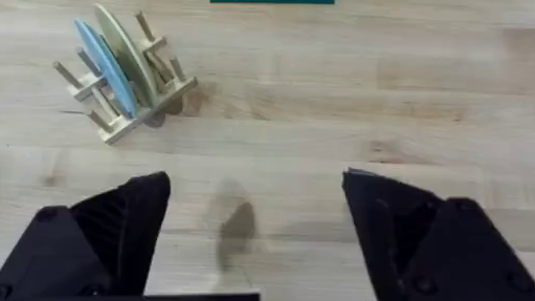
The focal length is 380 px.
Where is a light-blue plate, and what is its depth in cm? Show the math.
Position in the image: (101, 55)
Edge pixels: (79, 19), (137, 111)
Size in the image = √((137 − 79)² + (111 − 19)²) = 109 px
Actual size ≈ 9.9 cm
Depth = focal length × actual size ÷ size in the image = 380 × 9.9 ÷ 109 = 34.5 cm
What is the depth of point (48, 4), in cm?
49.6
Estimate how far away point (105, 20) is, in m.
0.362
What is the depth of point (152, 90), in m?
0.381
